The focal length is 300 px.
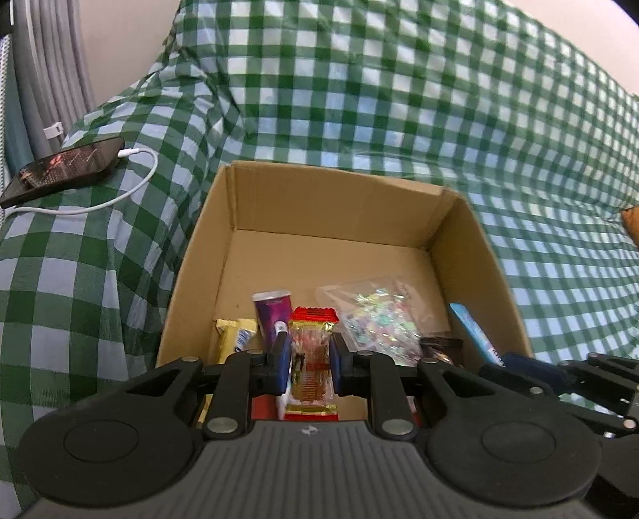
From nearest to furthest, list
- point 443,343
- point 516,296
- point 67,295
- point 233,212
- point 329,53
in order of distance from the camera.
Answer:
point 67,295
point 443,343
point 233,212
point 516,296
point 329,53

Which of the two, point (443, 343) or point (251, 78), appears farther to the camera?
point (251, 78)

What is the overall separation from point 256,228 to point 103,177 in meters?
0.200

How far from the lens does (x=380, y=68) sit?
442mm

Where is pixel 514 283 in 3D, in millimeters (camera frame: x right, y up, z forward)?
(337, -28, 407)

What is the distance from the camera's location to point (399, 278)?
0.357 metres

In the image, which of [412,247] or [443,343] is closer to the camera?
[443,343]

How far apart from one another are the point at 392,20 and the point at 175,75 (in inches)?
15.54

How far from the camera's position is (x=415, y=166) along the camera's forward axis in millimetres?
545

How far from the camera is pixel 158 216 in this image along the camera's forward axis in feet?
0.929

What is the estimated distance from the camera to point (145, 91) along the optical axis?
0.356m

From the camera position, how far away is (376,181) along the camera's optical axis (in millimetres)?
316

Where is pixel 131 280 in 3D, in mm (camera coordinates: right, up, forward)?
(-165, -13, 238)

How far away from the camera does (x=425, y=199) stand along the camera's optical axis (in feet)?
1.077

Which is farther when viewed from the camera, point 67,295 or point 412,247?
point 412,247

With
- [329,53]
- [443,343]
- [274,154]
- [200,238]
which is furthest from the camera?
[274,154]

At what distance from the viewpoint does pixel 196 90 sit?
40.3cm

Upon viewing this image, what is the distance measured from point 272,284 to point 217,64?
0.403 meters

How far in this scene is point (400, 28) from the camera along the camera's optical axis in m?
0.389

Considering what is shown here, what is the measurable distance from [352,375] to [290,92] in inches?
20.33

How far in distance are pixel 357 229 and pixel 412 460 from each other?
338 millimetres

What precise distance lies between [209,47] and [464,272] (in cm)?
53.1

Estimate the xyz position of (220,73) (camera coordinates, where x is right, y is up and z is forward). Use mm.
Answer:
(-161, 342, 429)
